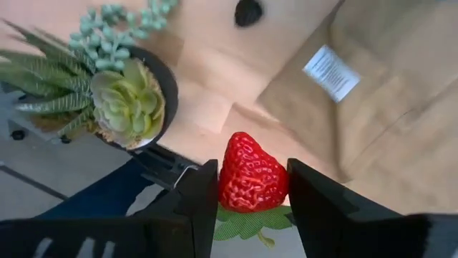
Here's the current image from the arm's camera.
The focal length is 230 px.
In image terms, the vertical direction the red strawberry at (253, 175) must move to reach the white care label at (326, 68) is up.
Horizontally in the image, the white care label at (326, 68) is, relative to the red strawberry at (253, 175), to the right.
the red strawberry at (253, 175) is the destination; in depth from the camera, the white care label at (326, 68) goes closer
